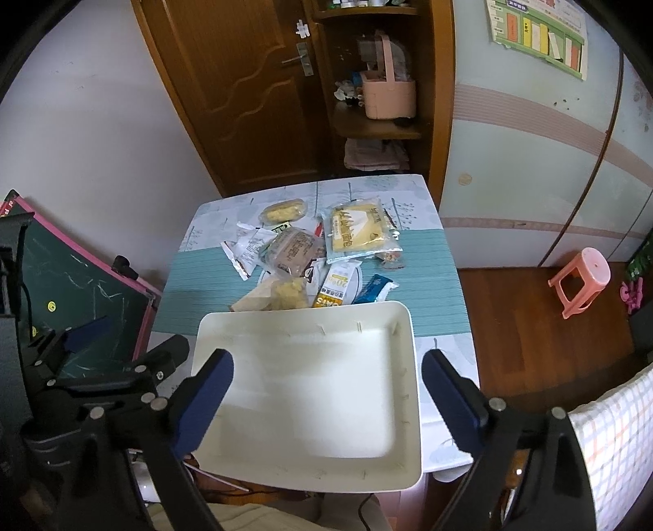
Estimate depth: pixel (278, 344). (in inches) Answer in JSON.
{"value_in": 15.8}
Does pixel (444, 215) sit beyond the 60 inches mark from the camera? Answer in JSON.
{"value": false}
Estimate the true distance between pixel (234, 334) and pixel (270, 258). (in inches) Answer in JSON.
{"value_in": 6.1}
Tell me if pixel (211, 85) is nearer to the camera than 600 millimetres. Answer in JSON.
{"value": false}
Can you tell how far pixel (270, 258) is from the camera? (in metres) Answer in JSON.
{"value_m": 0.464}
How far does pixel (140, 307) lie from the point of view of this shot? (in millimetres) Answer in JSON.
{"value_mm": 646}
